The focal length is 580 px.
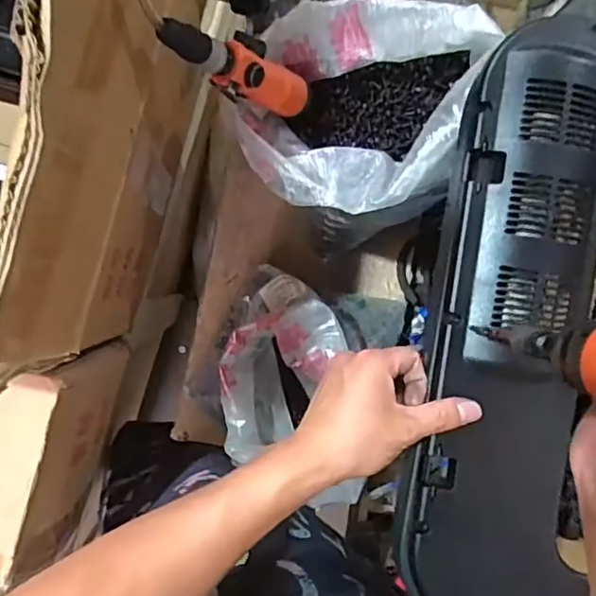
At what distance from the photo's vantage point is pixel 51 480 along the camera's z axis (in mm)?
490

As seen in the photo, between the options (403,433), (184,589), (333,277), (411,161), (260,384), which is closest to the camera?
(184,589)

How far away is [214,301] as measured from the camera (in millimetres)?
795

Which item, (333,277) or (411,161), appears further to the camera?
(333,277)

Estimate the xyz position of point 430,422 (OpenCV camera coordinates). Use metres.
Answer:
(0.096, 0.090, 0.417)

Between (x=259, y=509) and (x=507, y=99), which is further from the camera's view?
(x=507, y=99)

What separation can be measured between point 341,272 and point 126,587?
0.526 metres

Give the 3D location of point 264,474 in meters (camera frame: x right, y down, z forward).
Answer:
(-0.022, 0.116, 0.379)

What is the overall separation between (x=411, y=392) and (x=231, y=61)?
302 millimetres

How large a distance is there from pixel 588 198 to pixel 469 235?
0.098m

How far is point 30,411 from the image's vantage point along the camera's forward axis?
1.467ft

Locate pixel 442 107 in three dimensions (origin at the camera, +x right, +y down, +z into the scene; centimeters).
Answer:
(12.8, -17.0, 51.2)

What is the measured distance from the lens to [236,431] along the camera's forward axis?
654 mm

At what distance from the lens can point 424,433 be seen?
1.361 feet

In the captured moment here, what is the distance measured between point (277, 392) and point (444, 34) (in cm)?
44.3

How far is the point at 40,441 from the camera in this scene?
17.80 inches

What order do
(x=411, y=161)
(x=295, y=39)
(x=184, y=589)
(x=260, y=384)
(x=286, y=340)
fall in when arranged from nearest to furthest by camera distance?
1. (x=184, y=589)
2. (x=411, y=161)
3. (x=295, y=39)
4. (x=286, y=340)
5. (x=260, y=384)

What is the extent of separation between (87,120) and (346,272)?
18.47 inches

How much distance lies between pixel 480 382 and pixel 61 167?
0.326m

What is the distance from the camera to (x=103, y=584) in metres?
0.319

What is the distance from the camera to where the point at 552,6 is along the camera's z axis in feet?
1.593

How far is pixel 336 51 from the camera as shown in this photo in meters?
0.576

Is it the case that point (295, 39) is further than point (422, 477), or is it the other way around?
point (295, 39)
